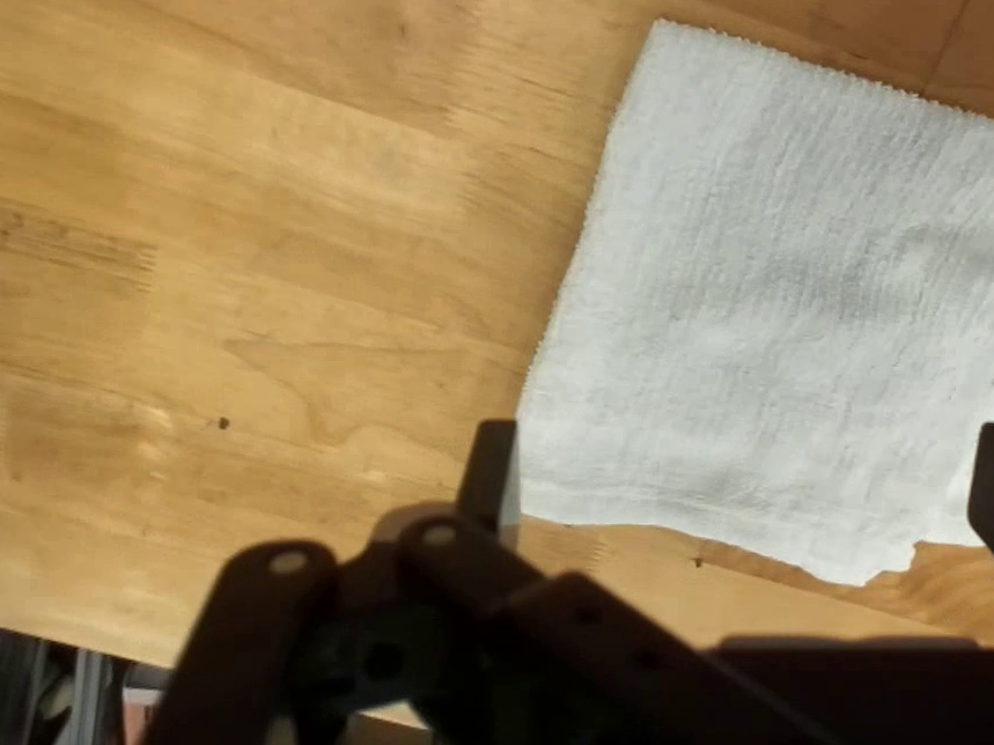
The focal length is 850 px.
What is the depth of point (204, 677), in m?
0.088
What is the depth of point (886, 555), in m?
0.410
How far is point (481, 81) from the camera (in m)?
0.319
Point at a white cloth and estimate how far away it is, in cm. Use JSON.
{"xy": [849, 249], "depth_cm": 34.2}
